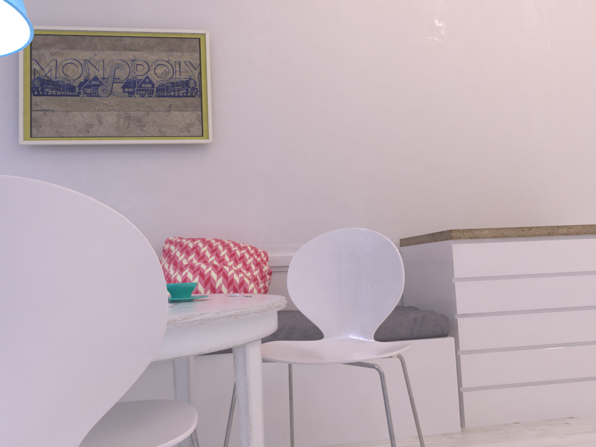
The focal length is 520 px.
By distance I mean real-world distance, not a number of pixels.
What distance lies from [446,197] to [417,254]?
54 centimetres

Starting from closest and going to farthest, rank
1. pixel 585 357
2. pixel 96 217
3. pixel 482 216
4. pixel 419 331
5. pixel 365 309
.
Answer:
pixel 96 217
pixel 365 309
pixel 419 331
pixel 585 357
pixel 482 216

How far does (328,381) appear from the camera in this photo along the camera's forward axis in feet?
6.78

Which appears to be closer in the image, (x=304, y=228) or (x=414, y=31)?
(x=304, y=228)

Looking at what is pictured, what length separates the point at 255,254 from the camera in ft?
8.50

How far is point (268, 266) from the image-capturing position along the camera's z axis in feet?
8.49

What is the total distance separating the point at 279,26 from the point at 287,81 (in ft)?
1.07

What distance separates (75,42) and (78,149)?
0.56 m

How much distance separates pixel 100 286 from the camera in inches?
28.5

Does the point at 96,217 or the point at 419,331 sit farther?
the point at 419,331

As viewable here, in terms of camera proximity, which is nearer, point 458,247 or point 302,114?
point 458,247

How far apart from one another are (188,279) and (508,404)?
1.49m

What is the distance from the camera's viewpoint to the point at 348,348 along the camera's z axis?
1.75 meters

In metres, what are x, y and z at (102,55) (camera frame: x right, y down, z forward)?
(-1.03, -0.89, 2.73)

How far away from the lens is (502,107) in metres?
3.12

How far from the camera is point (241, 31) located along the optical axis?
2.92m

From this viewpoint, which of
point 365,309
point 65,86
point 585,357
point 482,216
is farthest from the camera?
point 482,216

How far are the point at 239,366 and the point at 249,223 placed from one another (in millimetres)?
1765

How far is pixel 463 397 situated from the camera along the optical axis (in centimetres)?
220

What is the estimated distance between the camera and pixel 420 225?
9.75ft

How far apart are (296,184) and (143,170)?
831 mm

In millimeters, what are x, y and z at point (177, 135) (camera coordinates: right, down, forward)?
(-640, -469, 2747)

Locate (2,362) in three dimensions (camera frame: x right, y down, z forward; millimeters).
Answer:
(-387, 183, 677)
